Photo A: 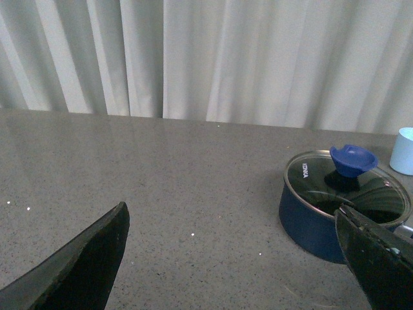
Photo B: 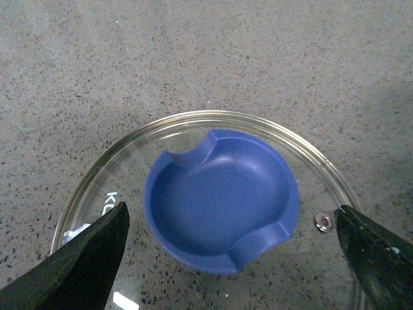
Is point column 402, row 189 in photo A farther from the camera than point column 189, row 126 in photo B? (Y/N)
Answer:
Y.
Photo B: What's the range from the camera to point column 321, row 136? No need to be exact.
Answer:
About 181 millimeters.
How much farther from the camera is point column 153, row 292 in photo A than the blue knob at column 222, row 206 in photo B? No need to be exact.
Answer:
214 millimeters.
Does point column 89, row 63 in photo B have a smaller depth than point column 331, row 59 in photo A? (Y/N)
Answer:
Y.
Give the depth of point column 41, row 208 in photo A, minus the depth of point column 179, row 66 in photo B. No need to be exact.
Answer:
218 millimeters.
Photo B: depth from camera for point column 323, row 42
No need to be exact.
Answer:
About 253 millimeters.
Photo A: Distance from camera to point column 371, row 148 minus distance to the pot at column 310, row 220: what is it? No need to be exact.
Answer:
About 292 millimeters.
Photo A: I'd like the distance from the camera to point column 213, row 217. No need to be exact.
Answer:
About 425 millimeters.
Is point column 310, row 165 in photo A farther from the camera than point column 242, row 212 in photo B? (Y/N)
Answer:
Y.
